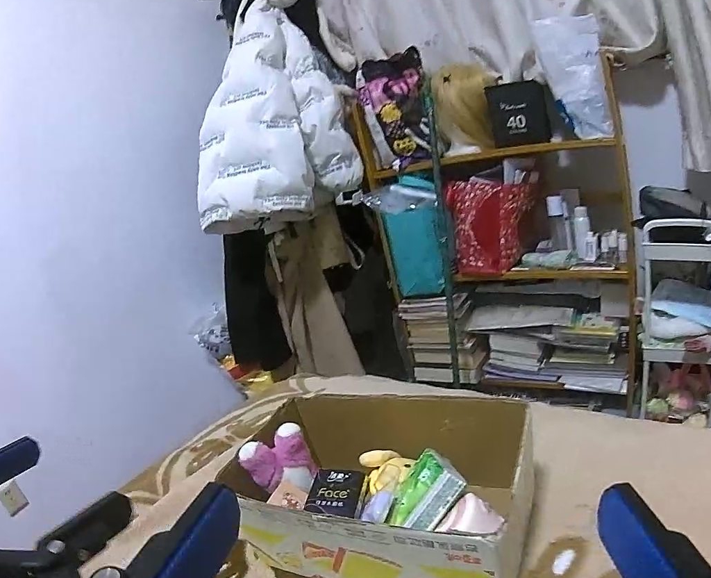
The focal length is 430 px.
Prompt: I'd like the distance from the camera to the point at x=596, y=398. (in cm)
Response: 102.7 cm

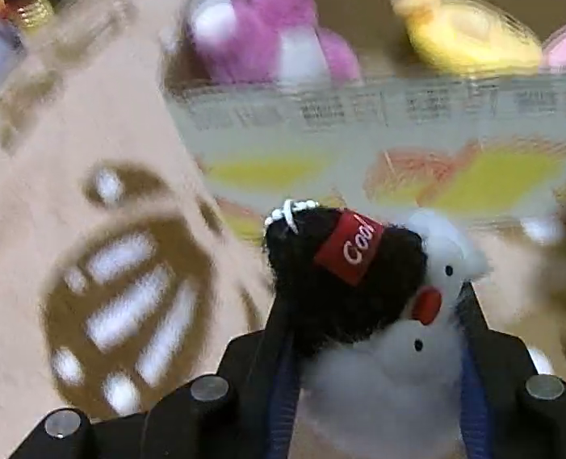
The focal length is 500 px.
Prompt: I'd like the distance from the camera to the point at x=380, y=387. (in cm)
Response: 9.5 cm

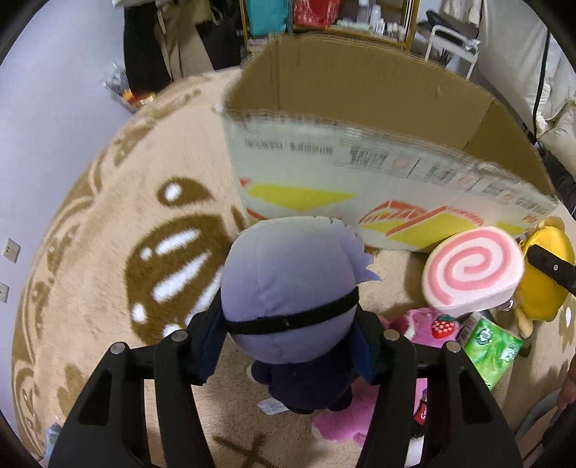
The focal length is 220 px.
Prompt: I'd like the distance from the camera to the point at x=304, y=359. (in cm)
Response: 7.9 cm

